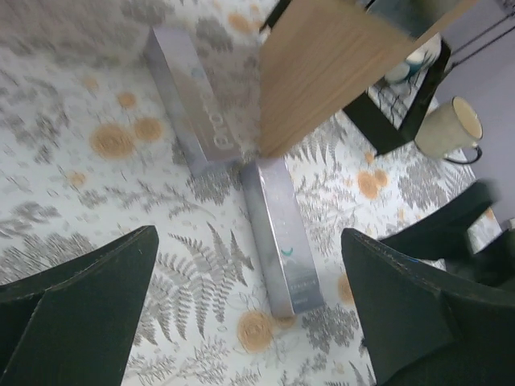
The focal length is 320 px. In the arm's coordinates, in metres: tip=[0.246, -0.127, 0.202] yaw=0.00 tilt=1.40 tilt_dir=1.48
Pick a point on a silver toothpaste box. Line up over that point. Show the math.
Silver toothpaste box: at (288, 269)
Going straight down, the gripper lands at: (156, 296)
Error right in the picture ≈ 0.118 m
Error up in the picture ≈ 0.032 m
Picture right, in the arm's axes = (cos(yaw), sin(yaw)) = (cos(0.00), sin(0.00)) = (1.000, 0.000)
Picture up, in the arm's axes = (-sin(yaw), cos(yaw)) = (0.000, 1.000)
Move = error right × picture right + error up × picture up = 0.118 × (1.000, 0.000) + 0.032 × (0.000, 1.000) = (0.118, 0.032) m
Target = tip + move = (0.246, -0.127) + (0.118, 0.032) = (0.364, -0.095) m
Length of the move = √(0.118² + 0.032²) = 0.122 m
Lined up already (within 0.02 m)? 0.122 ≥ 0.02, so no
